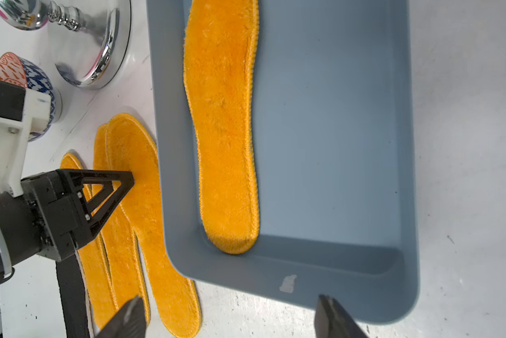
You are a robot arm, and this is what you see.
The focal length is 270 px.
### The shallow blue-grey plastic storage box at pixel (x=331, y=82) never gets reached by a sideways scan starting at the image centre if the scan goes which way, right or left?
left

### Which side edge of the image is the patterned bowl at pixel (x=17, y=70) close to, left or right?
left

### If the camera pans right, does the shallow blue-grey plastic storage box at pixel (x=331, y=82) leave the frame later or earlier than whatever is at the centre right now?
later

